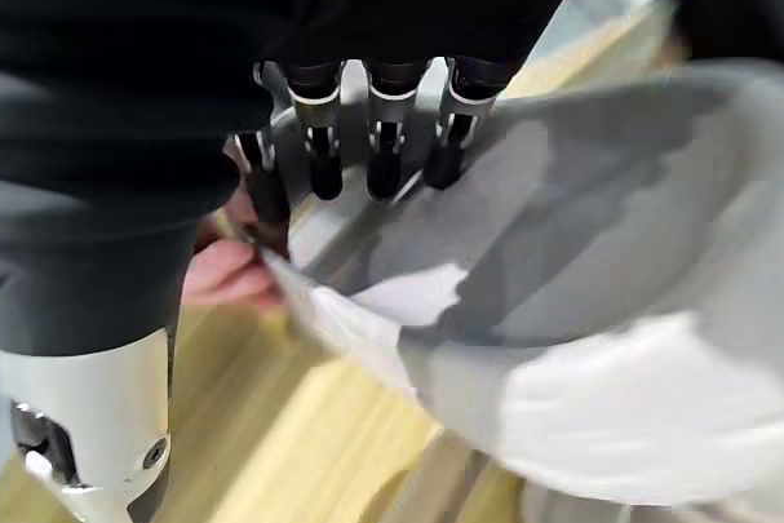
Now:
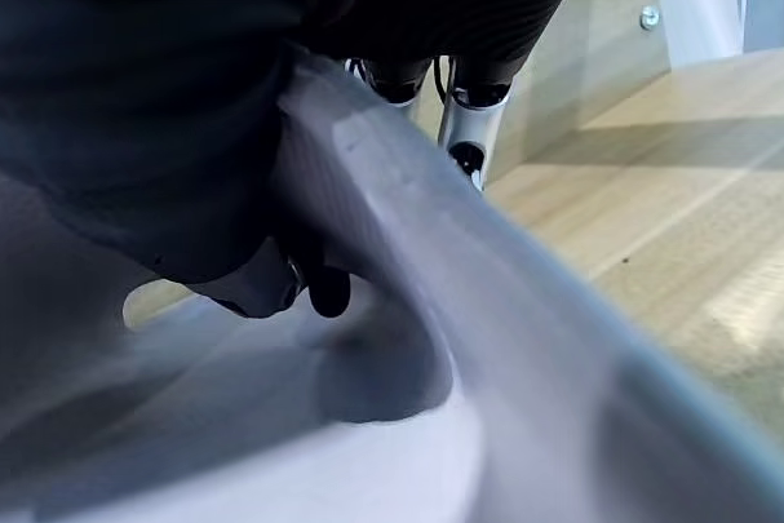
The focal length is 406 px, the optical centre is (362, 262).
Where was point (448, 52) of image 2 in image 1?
on the gripper
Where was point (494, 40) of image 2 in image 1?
on the gripper
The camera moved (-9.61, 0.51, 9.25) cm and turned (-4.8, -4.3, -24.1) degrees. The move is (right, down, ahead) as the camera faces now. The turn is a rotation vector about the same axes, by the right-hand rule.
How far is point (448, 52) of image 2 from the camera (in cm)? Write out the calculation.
Same point in image 1: it moves with the camera, so can't triangulate
Estimated depth ≈ 8.2 cm
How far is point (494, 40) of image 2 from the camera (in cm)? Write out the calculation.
Same point in image 1: it moves with the camera, so can't triangulate
Estimated depth ≈ 8.1 cm
